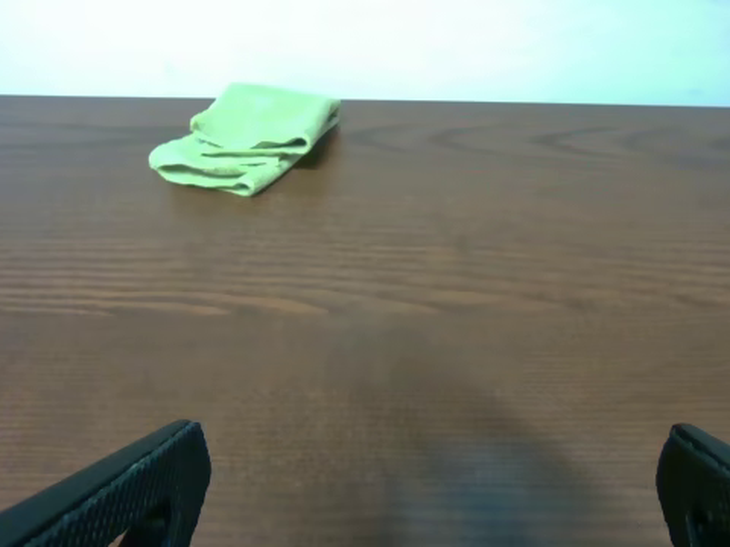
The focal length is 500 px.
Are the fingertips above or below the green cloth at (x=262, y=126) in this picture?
Below.
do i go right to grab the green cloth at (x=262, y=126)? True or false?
False.
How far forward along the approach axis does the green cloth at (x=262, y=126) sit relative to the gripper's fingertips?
40.4 centimetres.
